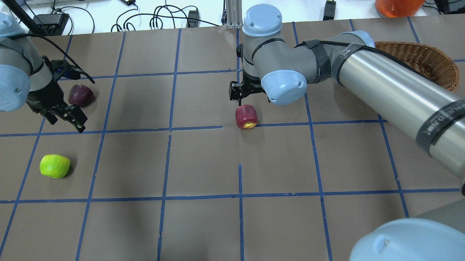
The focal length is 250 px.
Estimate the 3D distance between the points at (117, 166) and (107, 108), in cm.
24.0
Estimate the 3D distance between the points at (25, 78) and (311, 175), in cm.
75.0
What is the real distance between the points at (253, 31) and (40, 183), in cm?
84.1
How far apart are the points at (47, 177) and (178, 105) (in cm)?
49.0
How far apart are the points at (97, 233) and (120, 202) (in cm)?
10.7
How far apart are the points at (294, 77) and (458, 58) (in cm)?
88.3
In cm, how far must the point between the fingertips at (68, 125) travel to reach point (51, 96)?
14.6
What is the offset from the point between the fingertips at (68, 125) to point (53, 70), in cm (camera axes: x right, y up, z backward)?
3.6, 13.3, 10.8
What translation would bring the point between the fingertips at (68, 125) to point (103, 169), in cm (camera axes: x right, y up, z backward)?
3.9, -14.3, -12.0
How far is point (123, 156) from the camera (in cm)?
86.3
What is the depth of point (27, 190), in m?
0.831
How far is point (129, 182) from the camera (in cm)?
82.6
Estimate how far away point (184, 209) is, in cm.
77.6
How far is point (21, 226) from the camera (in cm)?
78.3
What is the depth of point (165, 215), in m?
0.771
